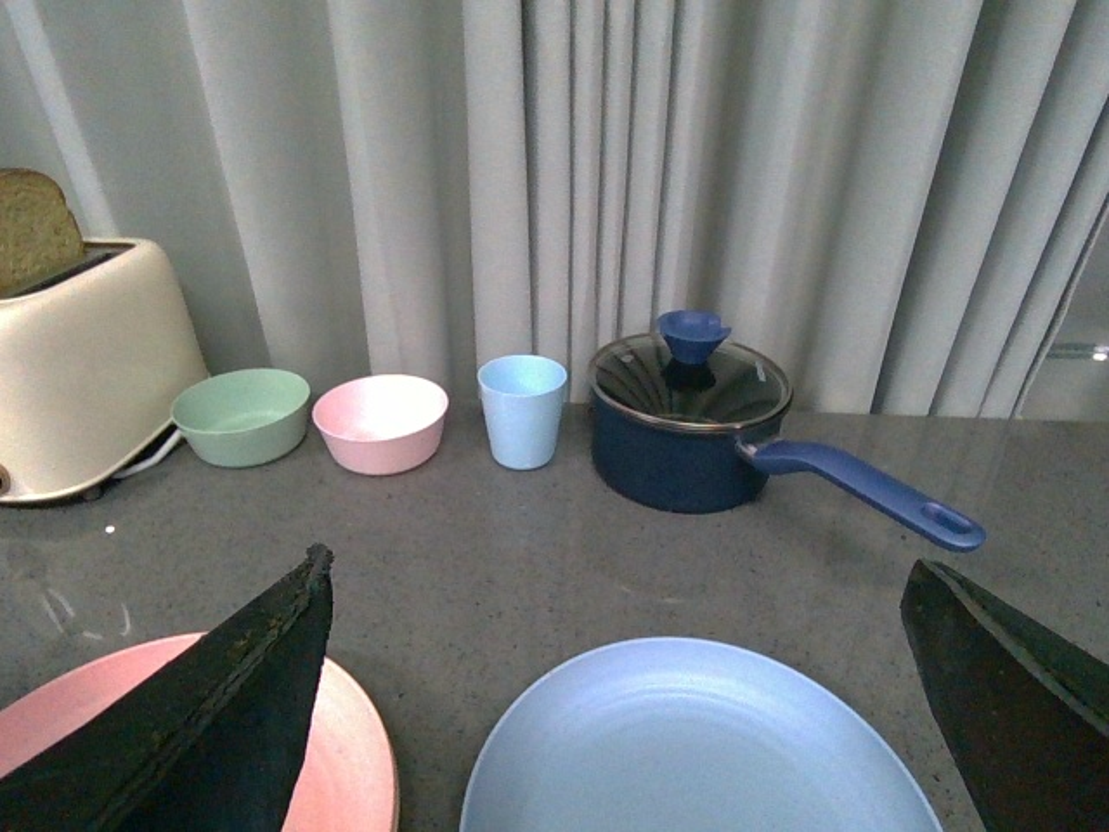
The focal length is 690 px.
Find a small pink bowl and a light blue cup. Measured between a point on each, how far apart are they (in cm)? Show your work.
Small pink bowl: pixel (378, 423), depth ≈ 65.1 cm
Light blue cup: pixel (522, 446), depth ≈ 58.3 cm
Gap in the image plane ≈ 14.0 cm
Depth gap = 65.1 - 58.3 = 6.8 cm
Total distance = √(gap in the image plane² + depth gap²) = √(14.0² + 6.8²) = 15.6 cm
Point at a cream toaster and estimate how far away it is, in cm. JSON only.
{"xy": [97, 342], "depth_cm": 54.7}
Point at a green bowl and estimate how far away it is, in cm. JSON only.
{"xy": [255, 403], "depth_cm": 66.6}
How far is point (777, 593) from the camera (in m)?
0.476
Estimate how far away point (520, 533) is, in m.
0.526
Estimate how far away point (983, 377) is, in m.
0.660
